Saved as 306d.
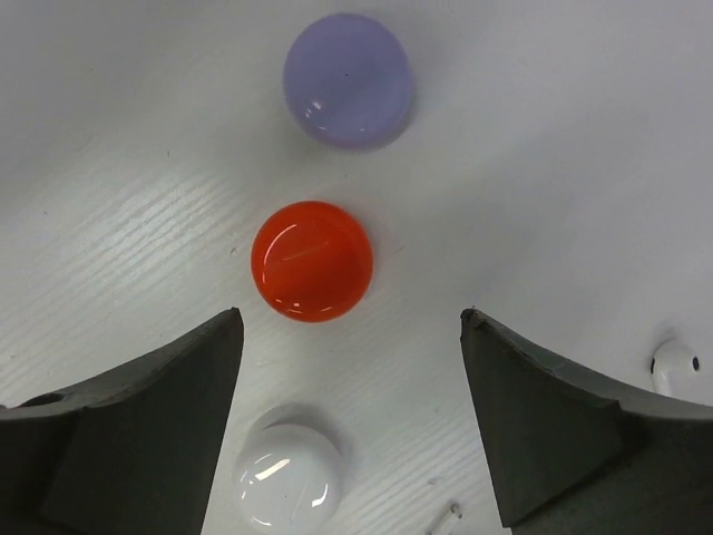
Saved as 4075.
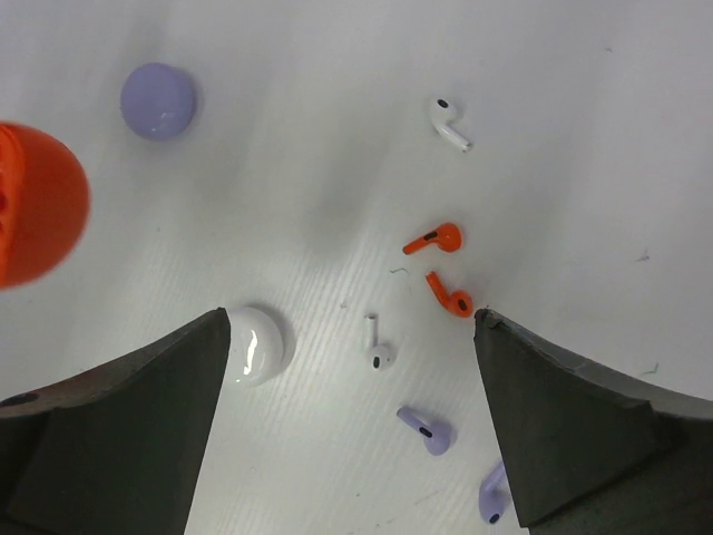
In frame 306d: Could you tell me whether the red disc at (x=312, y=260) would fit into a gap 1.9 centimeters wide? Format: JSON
{"answer": false}

